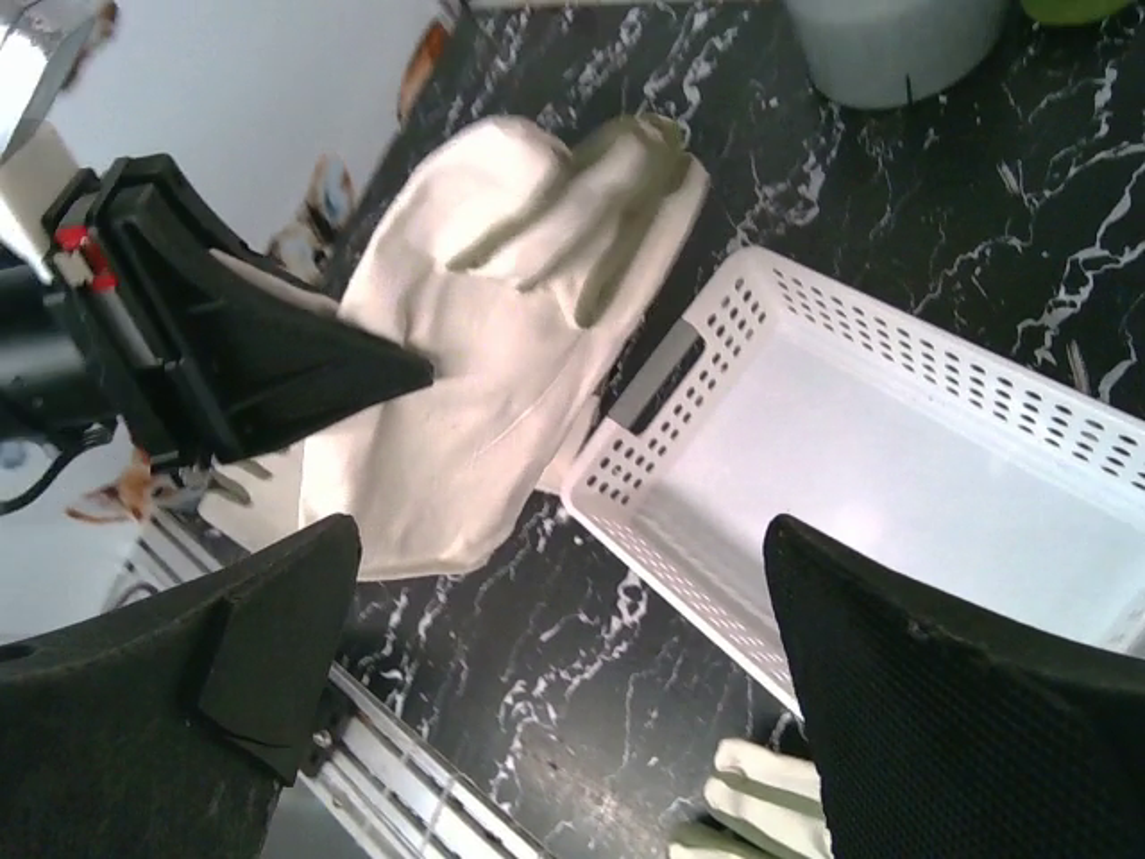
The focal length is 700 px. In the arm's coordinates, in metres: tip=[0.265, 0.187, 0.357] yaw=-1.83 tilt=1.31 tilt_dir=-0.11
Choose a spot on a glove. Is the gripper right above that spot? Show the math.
Glove: at (761, 791)
Going straight down, the gripper lands at: (840, 664)
Gap right in the image: about -0.050 m
Gap up in the image: about -0.070 m
Image right, in the arm's axes = (cos(yaw), sin(yaw)) = (cos(-1.83), sin(-1.83)) = (-0.256, -0.967)
Image up, in the arm's axes = (-sin(yaw), cos(yaw)) = (0.967, -0.256)
Move = gap right * image right + gap up * image up = -0.050 * (-0.256, -0.967) + (-0.070) * (0.967, -0.256) = (-0.055, 0.066) m
New position = tip + move = (0.265, 0.187) + (-0.055, 0.066) = (0.210, 0.253) m
Length of the move = sqrt((-0.055)^2 + 0.066^2) = 0.086 m
Lined up (within 0.02 m)? 0.086 >= 0.02, so no
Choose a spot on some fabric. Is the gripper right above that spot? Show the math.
Fabric: at (519, 258)
Going straight down, the gripper lands at: (840, 664)
Gap right in the image: about -0.041 m
Gap up in the image: about 0.112 m
Image right, in the arm's axes = (cos(yaw), sin(yaw)) = (cos(-1.83), sin(-1.83)) = (-0.256, -0.967)
Image up, in the arm's axes = (-sin(yaw), cos(yaw)) = (0.967, -0.256)
Move = gap right * image right + gap up * image up = -0.041 * (-0.256, -0.967) + 0.112 * (0.967, -0.256) = (0.119, 0.011) m
New position = tip + move = (0.265, 0.187) + (0.119, 0.011) = (0.384, 0.198) m
Length of the move = sqrt(0.119^2 + 0.011^2) = 0.120 m
Lined up (within 0.02 m)? 0.120 >= 0.02, so no
